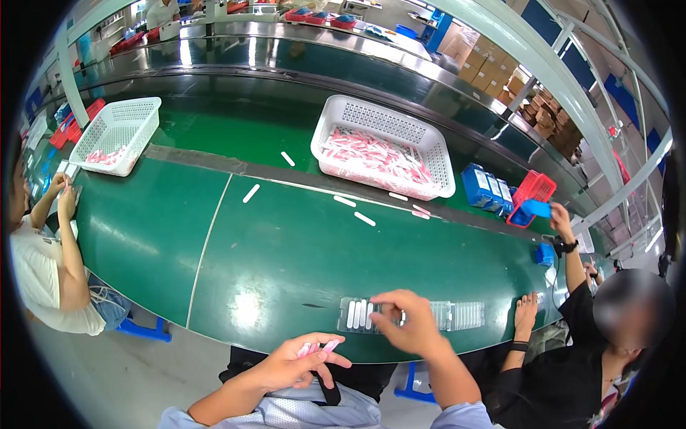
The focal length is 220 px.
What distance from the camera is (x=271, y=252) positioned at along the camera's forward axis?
0.396 m

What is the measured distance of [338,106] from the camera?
0.587 m

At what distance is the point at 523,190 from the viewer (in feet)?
1.882

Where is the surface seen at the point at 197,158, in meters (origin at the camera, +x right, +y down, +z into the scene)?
(-0.362, -0.117, 0.441)

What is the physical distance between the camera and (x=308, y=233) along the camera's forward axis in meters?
0.433

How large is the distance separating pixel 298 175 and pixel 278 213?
0.354 feet

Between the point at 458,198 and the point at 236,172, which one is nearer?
the point at 236,172

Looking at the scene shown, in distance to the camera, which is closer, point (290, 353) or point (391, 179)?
point (290, 353)

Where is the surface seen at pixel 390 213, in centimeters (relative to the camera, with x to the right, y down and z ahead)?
(10.5, 1.8, 50.8)

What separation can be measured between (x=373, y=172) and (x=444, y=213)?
9.12 inches

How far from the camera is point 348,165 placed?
492 millimetres

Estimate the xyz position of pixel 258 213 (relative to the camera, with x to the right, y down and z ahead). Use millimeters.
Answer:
(-178, 16, 423)

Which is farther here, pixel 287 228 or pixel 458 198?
pixel 458 198

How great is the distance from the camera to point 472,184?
60.9 cm

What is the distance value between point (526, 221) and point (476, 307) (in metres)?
0.438

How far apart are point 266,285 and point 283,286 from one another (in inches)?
1.29

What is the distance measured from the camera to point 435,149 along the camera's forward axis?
0.613 m

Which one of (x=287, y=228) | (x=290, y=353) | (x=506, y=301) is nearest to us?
(x=290, y=353)

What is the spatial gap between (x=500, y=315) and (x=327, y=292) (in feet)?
1.598

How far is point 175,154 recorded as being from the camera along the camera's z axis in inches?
16.72

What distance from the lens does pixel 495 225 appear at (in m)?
0.598

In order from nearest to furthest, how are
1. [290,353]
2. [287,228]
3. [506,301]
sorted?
[290,353] → [287,228] → [506,301]

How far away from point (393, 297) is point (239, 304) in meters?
0.265
